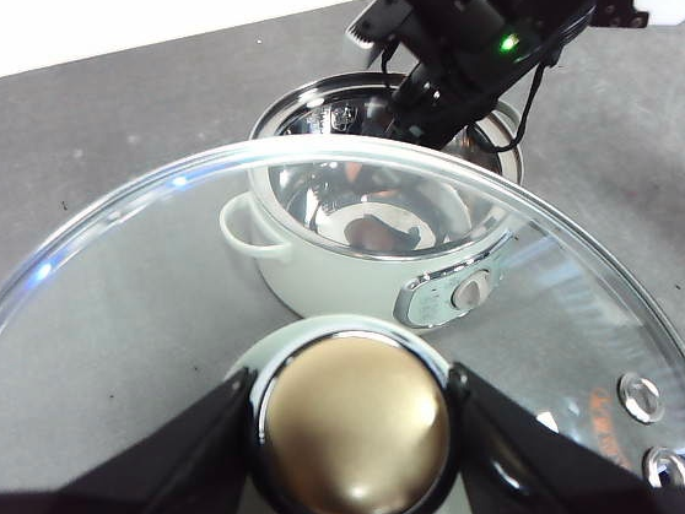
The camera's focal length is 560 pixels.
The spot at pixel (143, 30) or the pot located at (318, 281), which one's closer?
the pot located at (318, 281)

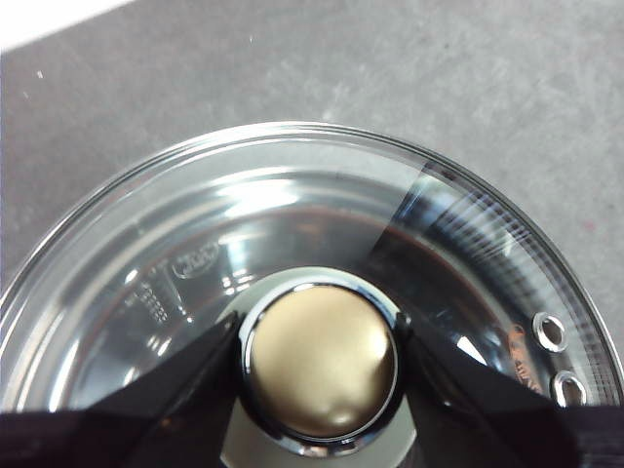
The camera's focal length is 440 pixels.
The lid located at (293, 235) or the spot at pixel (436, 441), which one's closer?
the spot at pixel (436, 441)

